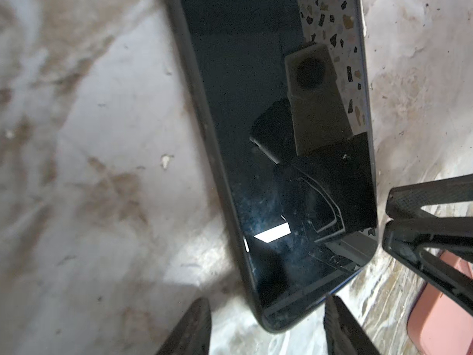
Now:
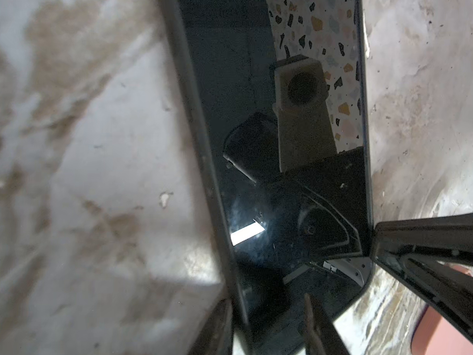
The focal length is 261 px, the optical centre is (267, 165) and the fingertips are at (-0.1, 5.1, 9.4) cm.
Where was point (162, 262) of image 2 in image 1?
[163, 223]
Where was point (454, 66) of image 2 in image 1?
[451, 51]
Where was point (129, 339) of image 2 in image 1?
[131, 295]
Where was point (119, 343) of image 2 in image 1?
[121, 298]
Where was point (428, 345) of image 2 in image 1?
[424, 325]
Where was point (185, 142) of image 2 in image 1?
[185, 107]
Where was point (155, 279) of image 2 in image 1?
[156, 238]
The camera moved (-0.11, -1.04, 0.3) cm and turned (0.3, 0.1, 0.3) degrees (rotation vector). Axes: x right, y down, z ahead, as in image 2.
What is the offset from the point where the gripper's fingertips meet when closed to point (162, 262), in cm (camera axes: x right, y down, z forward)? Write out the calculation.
Same point in image 1: (163, 223)
Lens distortion: small
Without the rotation = (163, 223) rotated by (-0.3, -0.1, -0.3) degrees = (163, 225)
Parallax in y = 225 - 262 = -37 px
Pixels from centre = 225 - 165 = 60 px
Depth = (focal length * move down - pixels from centre * move ahead) / parallax = (261 * (-1.04) - 60 * 0.3) / (-37) = (-271.44 - 18) / (-37) = -289.44 / (-37) = 7.8 cm
Right of the camera ≈ -3.2 cm
Down from the camera ≈ 2.7 cm
From the fingertips = (right, down, depth) - fingertips = (-3.2, 2.7, 7.8) - (-0.1, 5.1, 9.4) = (-3.1, -2.4, -1.6) cm
Would the fingertips close on that exact spot? no
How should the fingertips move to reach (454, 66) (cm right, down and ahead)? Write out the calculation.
Same point in image 1: (451, 51)
Lens distortion: small
Without the rotation = (451, 51) rotated by (-0.3, -0.1, -0.3) degrees = (449, 52)
Parallax in y = 52 - 66 = -14 px
Pixels from centre = 52 - 165 = -113 px
Depth = (focal length * move down - pixels from centre * move ahead) / parallax = (261 * (-1.04) - (-113) * 0.3) / (-14) = (-271.44 - (-33.9)) / (-14) = -237.54 / (-14) = 17.0 cm
Right of the camera ≈ 12.2 cm
Down from the camera ≈ -6.0 cm
From the fingertips = (right, down, depth) - fingertips = (12.2, -6.0, 17.0) - (-0.1, 5.1, 9.4) = (12.3, -11.1, 7.6) cm
Would the fingertips close on that exact spot? no
